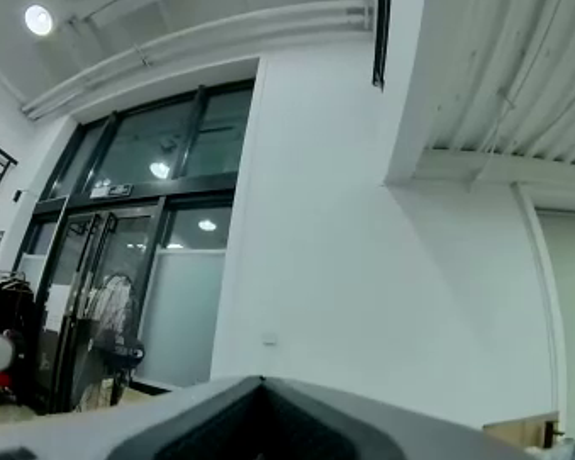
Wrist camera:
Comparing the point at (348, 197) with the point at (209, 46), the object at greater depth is the point at (209, 46).
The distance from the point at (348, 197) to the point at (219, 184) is 127 centimetres.
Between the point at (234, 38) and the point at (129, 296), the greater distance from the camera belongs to the point at (234, 38).
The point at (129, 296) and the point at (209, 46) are 338 centimetres apart.
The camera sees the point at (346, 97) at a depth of 245 centimetres.
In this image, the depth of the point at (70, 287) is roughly 225 centimetres.
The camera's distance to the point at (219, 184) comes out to 246 centimetres.
